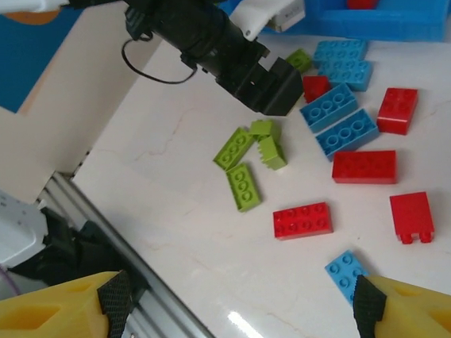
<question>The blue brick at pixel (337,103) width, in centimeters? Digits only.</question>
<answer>3.7</answer>
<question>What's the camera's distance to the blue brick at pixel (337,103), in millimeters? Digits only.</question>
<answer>374</answer>
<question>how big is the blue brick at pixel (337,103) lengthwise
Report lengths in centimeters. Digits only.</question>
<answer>6.2</answer>
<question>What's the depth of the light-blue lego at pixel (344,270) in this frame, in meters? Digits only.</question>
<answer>0.310</answer>
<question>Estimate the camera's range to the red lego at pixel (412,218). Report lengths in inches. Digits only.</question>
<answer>11.2</answer>
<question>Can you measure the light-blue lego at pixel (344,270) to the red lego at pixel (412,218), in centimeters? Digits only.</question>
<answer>8.1</answer>
